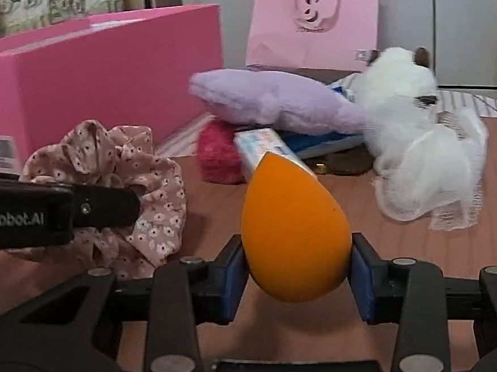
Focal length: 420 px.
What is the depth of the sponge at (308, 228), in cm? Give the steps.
True size ≈ 3.2 cm
Endpoints: (240, 228), (350, 228)
Apparent size = 350 - 240 = 110 px
Distance = focal length × true size / apparent size = 420 × 3.2 / 110 = 12.2 cm
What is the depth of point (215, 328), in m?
0.142
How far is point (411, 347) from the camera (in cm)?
6.1
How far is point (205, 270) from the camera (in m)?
0.099
